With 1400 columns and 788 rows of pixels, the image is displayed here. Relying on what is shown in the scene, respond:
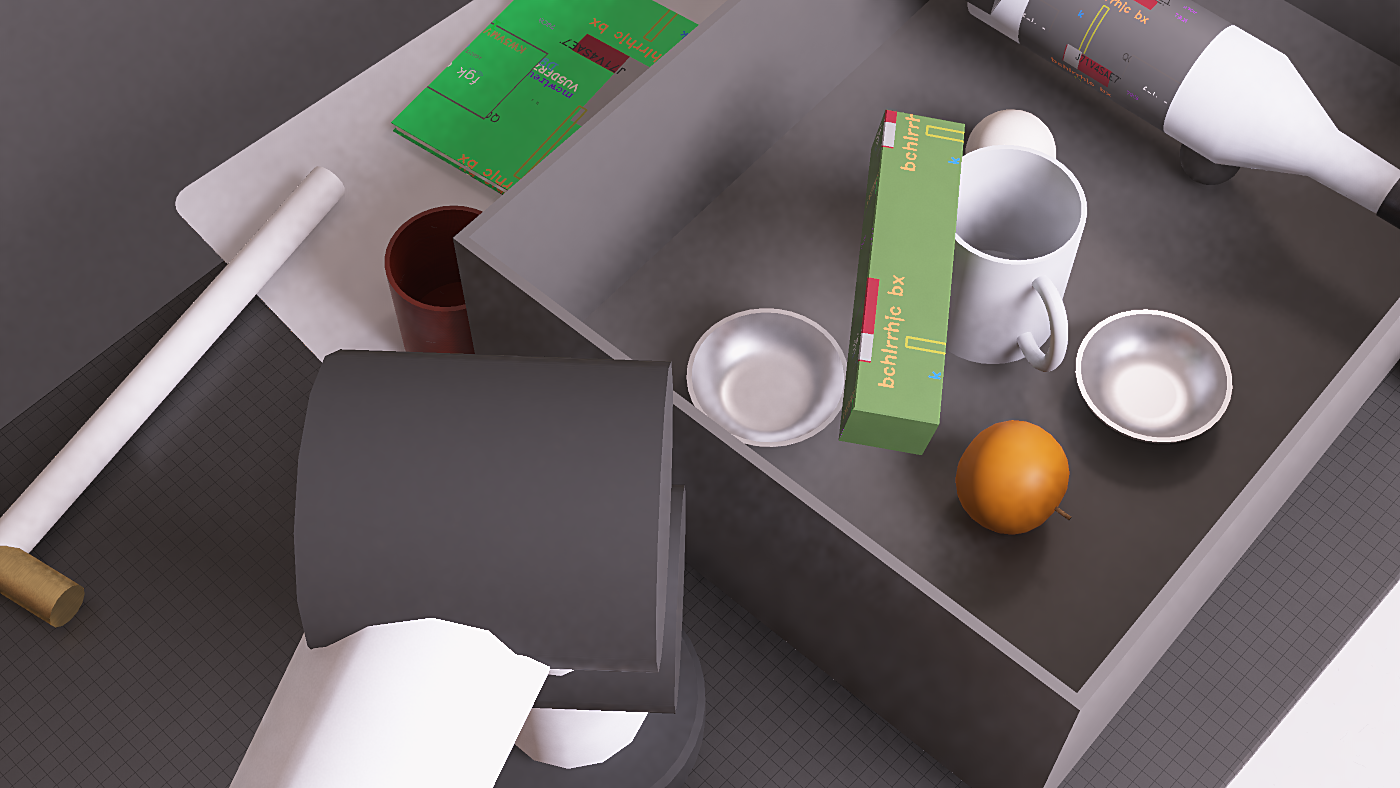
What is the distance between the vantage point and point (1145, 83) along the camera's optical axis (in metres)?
1.134

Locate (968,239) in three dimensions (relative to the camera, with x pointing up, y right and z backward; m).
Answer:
(0.096, 0.167, -1.164)

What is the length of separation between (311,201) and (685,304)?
0.803ft

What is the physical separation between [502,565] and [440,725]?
60 millimetres

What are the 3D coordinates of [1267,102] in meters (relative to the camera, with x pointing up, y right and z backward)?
(0.173, 0.336, -1.106)

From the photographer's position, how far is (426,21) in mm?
1652

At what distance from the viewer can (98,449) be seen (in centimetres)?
108.4

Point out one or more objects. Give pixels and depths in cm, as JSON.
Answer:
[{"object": "book", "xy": [535, 82], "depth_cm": 124.3}, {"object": "bowl", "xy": [768, 376], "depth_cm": 112.7}]

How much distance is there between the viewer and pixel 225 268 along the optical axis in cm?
114.8

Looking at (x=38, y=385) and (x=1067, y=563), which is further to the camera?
(x=38, y=385)

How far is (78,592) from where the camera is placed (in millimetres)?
1046

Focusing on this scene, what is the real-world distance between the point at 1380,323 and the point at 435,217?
531mm

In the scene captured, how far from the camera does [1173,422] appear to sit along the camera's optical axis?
1111 mm

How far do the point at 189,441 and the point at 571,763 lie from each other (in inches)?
12.73

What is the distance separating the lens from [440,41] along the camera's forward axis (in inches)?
50.14

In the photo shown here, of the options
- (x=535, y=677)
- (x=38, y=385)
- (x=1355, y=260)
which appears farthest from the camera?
(x=38, y=385)

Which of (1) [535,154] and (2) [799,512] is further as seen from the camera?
(1) [535,154]

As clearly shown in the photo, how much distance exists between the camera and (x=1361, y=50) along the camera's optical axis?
1267 millimetres
